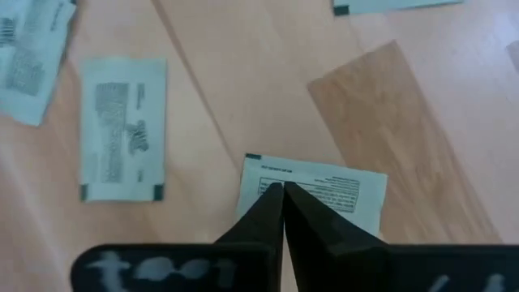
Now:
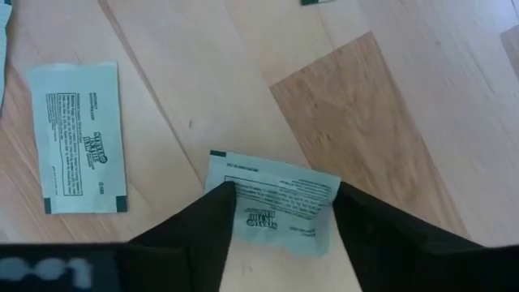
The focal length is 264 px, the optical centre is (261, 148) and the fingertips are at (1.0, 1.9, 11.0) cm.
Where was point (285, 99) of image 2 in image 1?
[321, 96]
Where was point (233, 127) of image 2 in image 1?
[271, 122]
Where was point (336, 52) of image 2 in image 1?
[365, 56]
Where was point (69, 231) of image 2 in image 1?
[102, 218]
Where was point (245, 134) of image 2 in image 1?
[283, 128]
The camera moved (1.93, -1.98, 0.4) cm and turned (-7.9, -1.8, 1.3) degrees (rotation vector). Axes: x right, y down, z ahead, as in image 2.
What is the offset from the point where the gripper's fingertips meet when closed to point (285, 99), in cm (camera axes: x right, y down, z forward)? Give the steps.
Same point in image 1: (321, 96)
Lens distortion: small
Corrected for the turn = (321, 96) rotated by (7.9, 1.8, -1.3) degrees = (331, 55)
Disparity in x = 331 - 285 = 46 px
Pixels from centre = 331 - 261 = 70 px
Depth = (focal length * move right - pixels from centre * move ahead) / disparity = (264 * 1.93 - 70 * 0.4) / 46 = (509.52 - 28) / 46 = 481.52 / 46 = 10.5 cm
Right of the camera = (x - centre x) * depth / focal length = (285 - 261) * 10.5 / 264 = 1.0 cm
Down from the camera = (y - centre y) * depth / focal length = (99 - 148) * 10.5 / 264 = -1.9 cm
From the fingertips = (right, down, depth) - fingertips = (1.0, -1.9, 10.5) - (1.0, 1.9, 11.0) = (0.0, -3.8, -0.5) cm
Between the fingers? no
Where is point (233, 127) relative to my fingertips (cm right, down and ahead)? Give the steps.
Same point in image 1: (271, 122)
Lens distortion: small
Corrected for the turn = (271, 122) rotated by (7.9, 1.8, -1.3) degrees = (279, 84)
Disparity in x = 279 - 233 = 46 px
Pixels from centre = 279 - 261 = 18 px
Depth = (focal length * move right - pixels from centre * move ahead) / disparity = (264 * 1.93 - 18 * 0.4) / 46 = (509.52 - 7.2) / 46 = 502.32 / 46 = 10.9 cm
Right of the camera = (x - centre x) * depth / focal length = (233 - 261) * 10.9 / 264 = -1.2 cm
Down from the camera = (y - centre y) * depth / focal length = (127 - 148) * 10.9 / 264 = -0.9 cm
From the fingertips = (right, down, depth) - fingertips = (-1.2, -0.9, 10.9) - (1.0, 1.9, 11.0) = (-2.2, -2.8, -0.1) cm
Between the fingers? no
